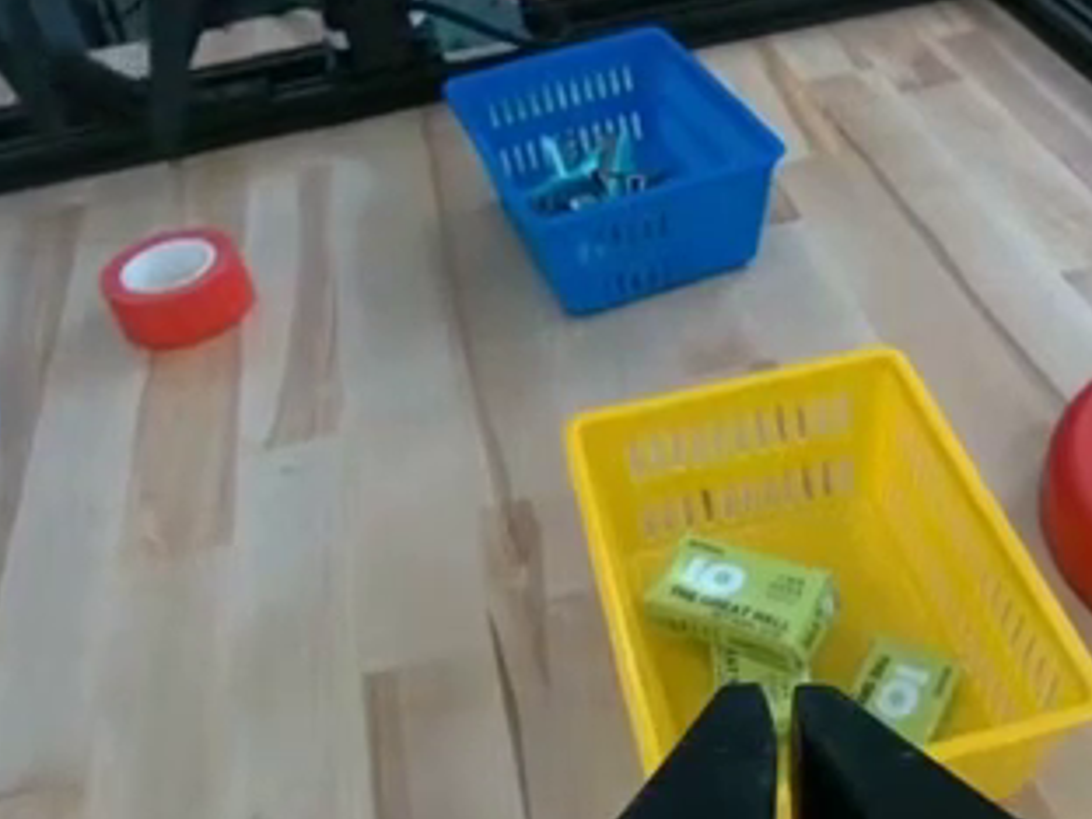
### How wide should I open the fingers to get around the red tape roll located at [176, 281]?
~0.06 m

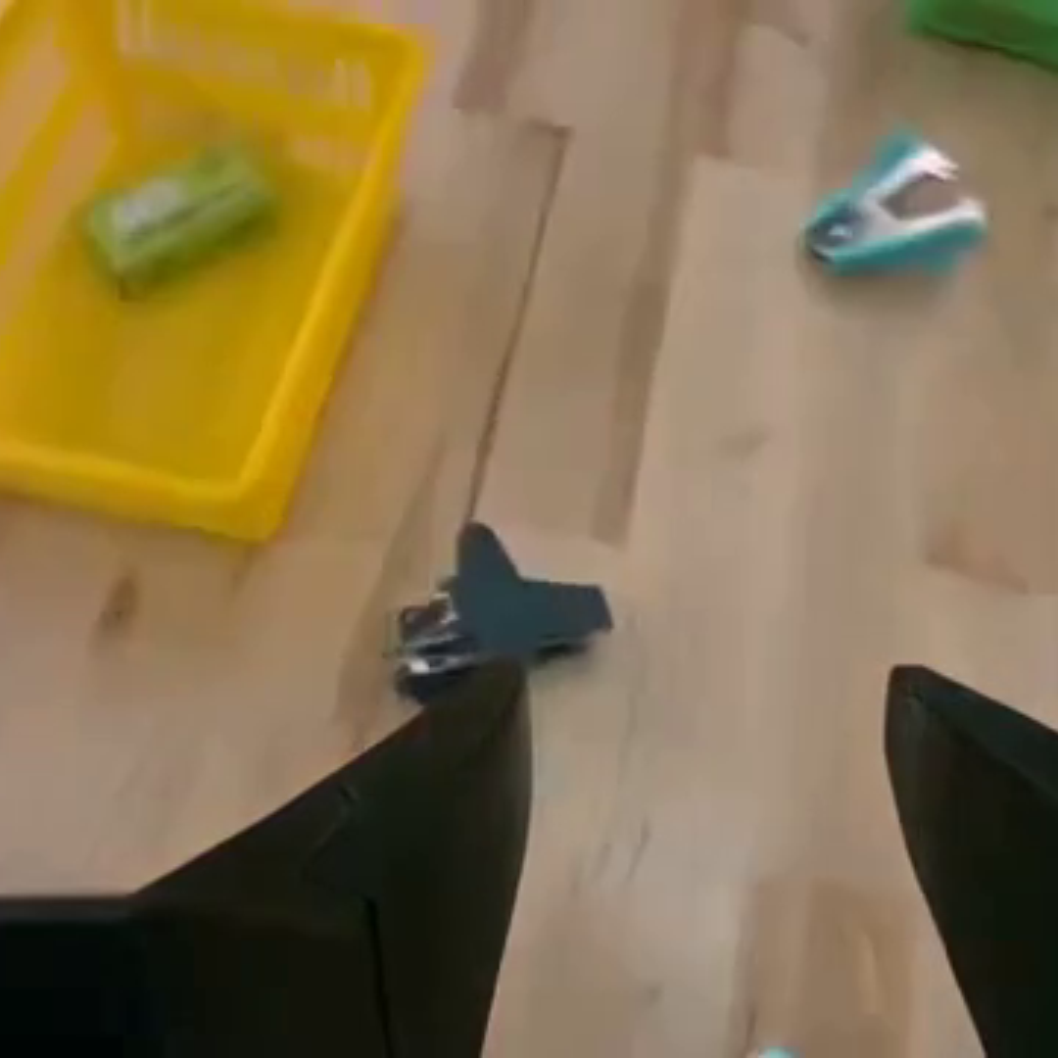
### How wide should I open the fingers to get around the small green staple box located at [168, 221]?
~0.03 m

